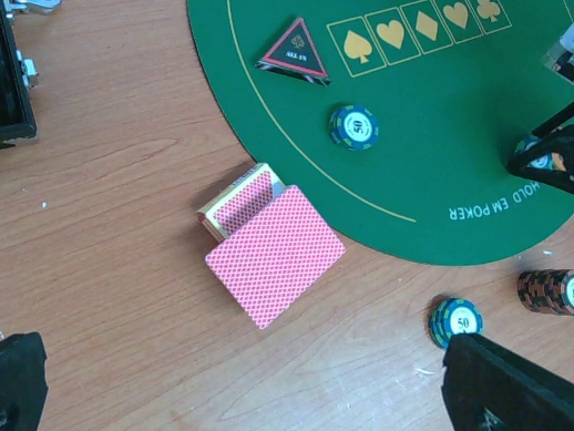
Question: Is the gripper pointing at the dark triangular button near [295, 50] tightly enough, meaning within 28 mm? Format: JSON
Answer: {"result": false}

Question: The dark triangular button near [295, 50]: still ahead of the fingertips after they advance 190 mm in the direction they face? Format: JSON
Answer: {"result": true}

